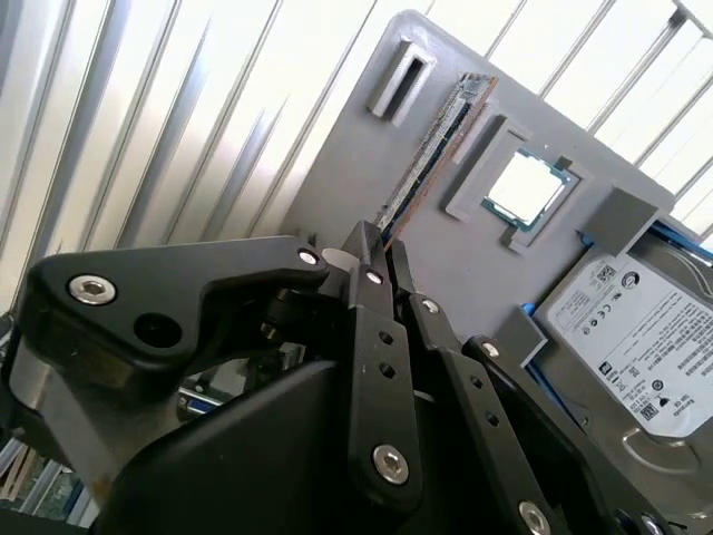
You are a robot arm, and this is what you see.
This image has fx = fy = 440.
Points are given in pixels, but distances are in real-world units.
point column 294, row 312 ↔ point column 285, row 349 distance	1.0 centimetres.
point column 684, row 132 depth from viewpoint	25.3 centimetres.
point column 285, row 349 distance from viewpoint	10.7 centimetres.
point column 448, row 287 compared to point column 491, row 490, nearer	Point column 491, row 490.
